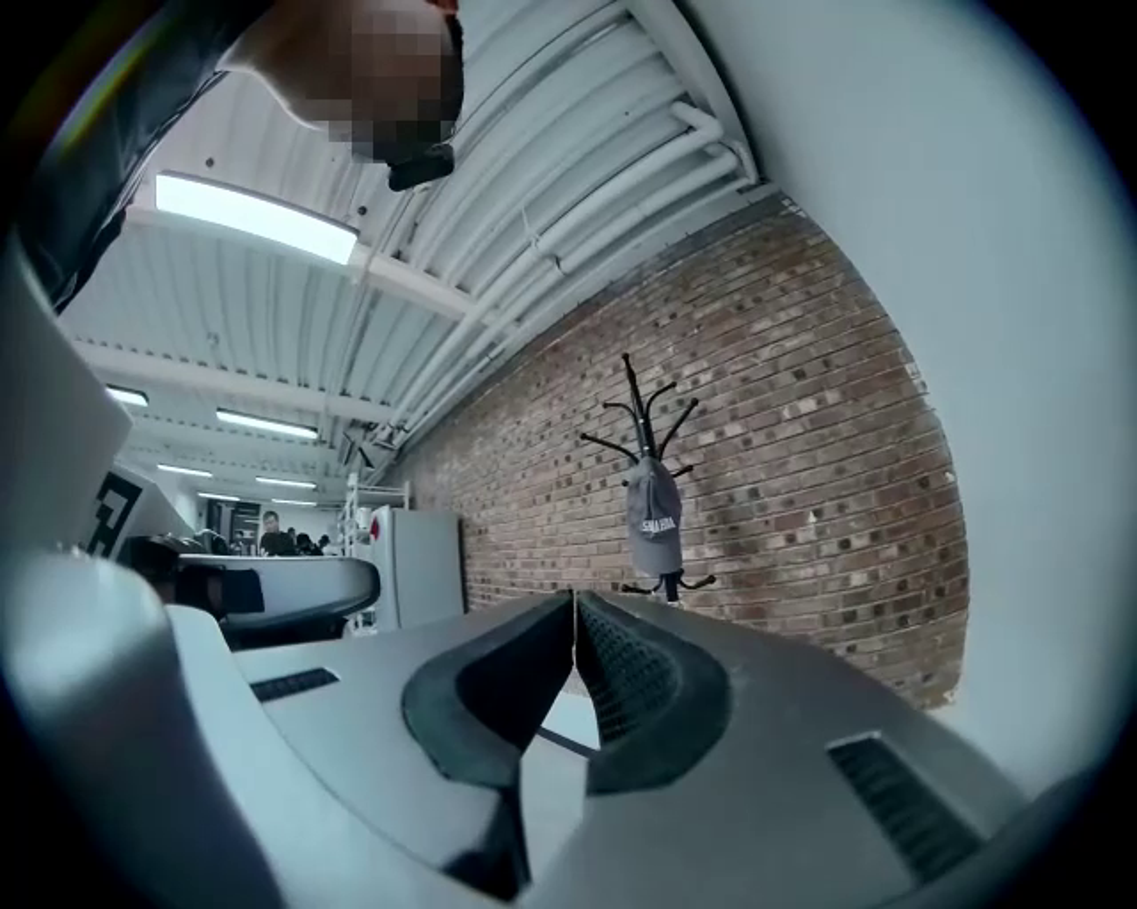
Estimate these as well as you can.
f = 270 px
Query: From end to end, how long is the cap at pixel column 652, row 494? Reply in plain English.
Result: Maybe 28.7 centimeters.
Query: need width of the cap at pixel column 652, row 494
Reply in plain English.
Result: Maybe 12.5 centimeters.
